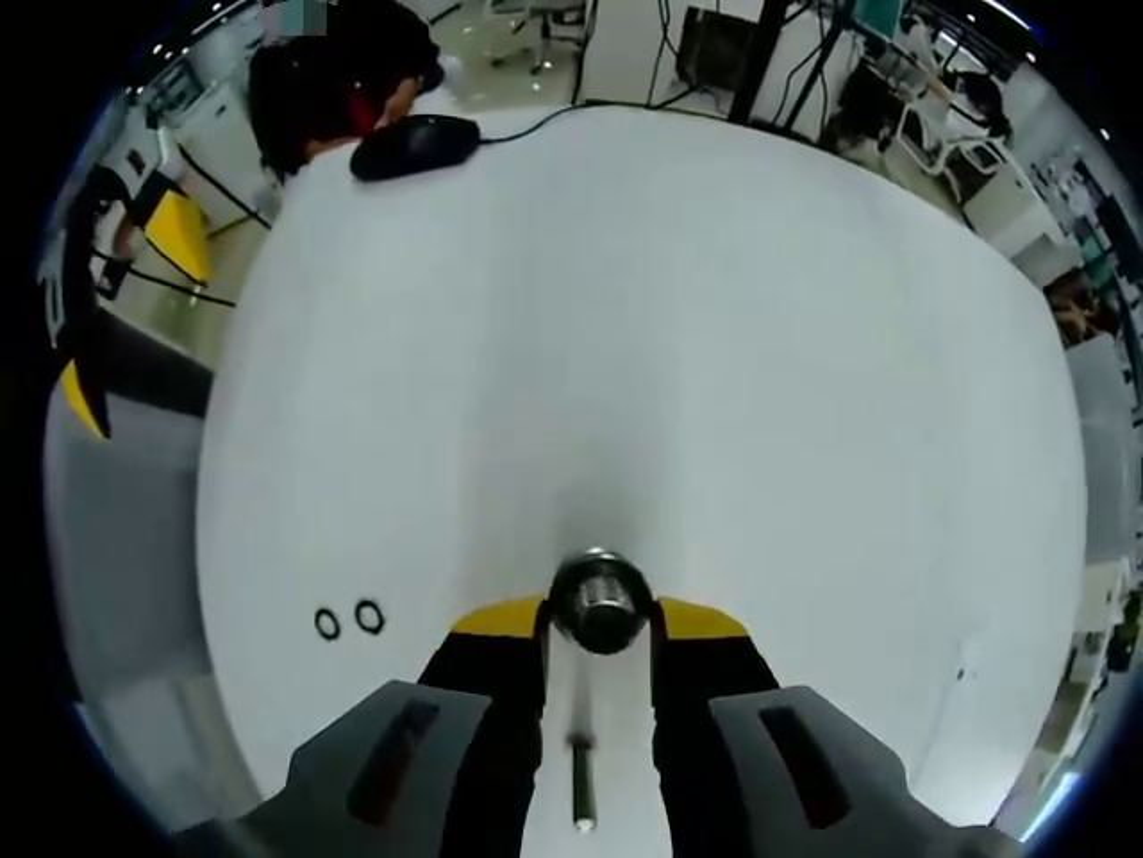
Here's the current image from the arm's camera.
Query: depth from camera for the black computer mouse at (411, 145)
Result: It's about 18.8 centimetres away.
